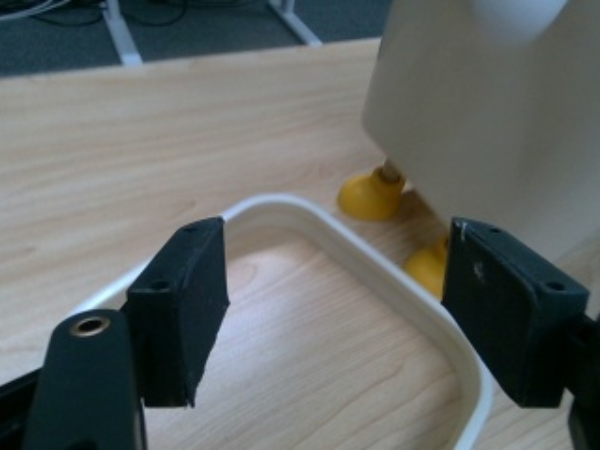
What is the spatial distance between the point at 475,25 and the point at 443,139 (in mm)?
52

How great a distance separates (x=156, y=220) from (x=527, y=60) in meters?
0.220

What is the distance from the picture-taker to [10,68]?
1.296 meters

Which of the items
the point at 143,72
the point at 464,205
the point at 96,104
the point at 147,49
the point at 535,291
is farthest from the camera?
the point at 147,49

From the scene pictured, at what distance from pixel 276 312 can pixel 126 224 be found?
112 mm

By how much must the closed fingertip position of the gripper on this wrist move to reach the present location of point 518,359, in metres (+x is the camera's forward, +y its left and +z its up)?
(-0.044, -0.029, -0.015)

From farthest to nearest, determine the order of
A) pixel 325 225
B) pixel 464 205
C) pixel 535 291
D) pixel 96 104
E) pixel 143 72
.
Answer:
pixel 143 72 → pixel 96 104 → pixel 325 225 → pixel 464 205 → pixel 535 291

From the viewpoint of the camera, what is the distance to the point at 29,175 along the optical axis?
0.879 feet

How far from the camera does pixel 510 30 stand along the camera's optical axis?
159 millimetres

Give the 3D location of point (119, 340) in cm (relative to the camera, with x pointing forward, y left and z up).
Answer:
(6.0, 2.7, -1.7)

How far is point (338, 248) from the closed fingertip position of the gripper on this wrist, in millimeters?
162

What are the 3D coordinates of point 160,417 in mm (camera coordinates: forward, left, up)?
(194, 67, -93)

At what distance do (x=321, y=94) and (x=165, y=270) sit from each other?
1.133ft

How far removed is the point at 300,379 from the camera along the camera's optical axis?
218 mm

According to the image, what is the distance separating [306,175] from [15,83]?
0.244 metres

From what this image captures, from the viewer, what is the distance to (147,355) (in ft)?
0.222

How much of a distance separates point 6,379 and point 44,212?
10.4cm

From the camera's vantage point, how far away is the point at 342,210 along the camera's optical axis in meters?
0.300

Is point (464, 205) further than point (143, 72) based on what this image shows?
No

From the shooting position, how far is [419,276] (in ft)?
0.850

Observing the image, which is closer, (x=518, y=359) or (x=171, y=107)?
(x=518, y=359)

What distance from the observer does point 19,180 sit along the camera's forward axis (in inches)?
10.41

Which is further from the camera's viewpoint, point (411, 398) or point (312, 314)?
point (312, 314)

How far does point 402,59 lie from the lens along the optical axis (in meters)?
0.204

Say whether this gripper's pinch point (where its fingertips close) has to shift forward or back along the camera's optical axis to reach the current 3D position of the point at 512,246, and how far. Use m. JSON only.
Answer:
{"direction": "back", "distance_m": 0.033}

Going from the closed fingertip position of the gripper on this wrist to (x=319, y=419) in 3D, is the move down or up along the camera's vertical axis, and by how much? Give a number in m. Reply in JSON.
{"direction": "down", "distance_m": 0.091}

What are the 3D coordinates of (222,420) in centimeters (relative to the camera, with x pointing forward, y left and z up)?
(19.8, 3.8, -9.6)
